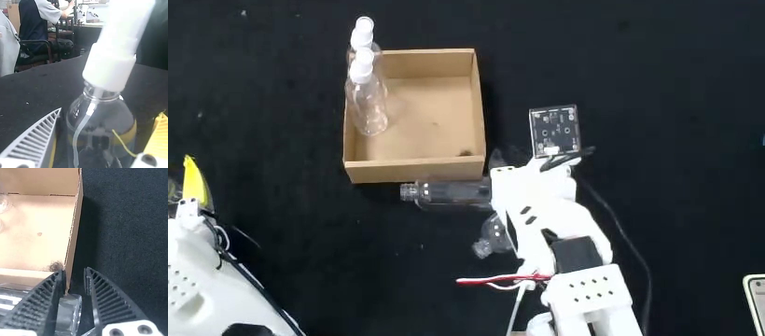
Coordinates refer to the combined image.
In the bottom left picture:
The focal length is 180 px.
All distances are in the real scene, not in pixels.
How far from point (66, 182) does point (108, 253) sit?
4.44 inches

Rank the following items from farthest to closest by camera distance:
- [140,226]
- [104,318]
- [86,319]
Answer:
[140,226]
[86,319]
[104,318]

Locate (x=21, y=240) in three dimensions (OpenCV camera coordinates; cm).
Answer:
(-8.3, -1.6, 23.8)

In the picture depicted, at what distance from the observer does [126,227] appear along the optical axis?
9.27 inches

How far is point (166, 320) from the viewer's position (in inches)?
7.24

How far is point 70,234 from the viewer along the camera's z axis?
0.598ft

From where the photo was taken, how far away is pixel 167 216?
238 mm

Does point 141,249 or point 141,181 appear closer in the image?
point 141,249

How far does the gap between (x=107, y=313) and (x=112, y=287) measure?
0.022m

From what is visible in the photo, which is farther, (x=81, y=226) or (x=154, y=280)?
(x=81, y=226)

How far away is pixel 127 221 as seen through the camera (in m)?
0.240

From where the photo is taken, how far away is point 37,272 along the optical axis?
0.503 feet

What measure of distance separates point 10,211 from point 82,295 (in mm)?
163

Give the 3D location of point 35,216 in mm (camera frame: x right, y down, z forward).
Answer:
(-69, -51, 253)

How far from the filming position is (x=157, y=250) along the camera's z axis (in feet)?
0.716

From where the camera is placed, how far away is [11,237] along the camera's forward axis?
0.791 ft

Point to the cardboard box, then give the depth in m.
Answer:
(75,216), 0.203 m

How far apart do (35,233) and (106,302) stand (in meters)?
0.167
